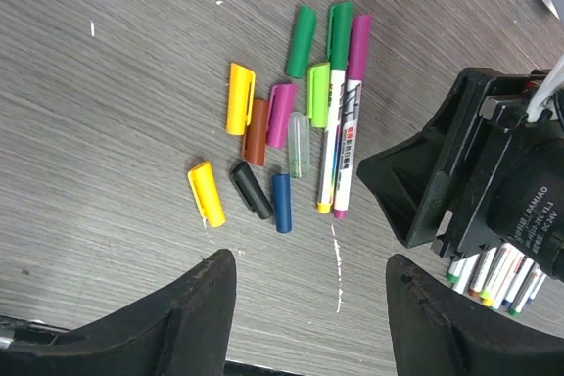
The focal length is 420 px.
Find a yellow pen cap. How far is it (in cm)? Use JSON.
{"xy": [202, 179], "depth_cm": 25.7}
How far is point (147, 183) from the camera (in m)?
0.254
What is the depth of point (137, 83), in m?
0.235
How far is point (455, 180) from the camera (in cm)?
21.3
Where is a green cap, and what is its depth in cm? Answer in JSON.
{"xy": [341, 15], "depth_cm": 26.7}
